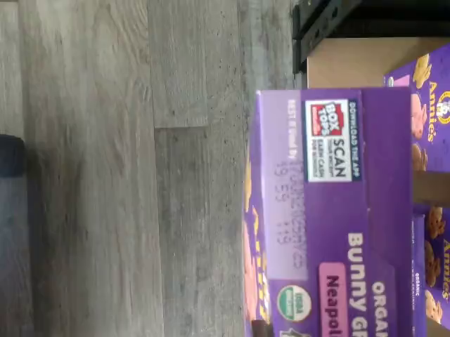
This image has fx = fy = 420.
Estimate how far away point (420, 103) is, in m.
0.503
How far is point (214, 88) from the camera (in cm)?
67.4
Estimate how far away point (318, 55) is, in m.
0.614
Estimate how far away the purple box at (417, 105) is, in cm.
50.9
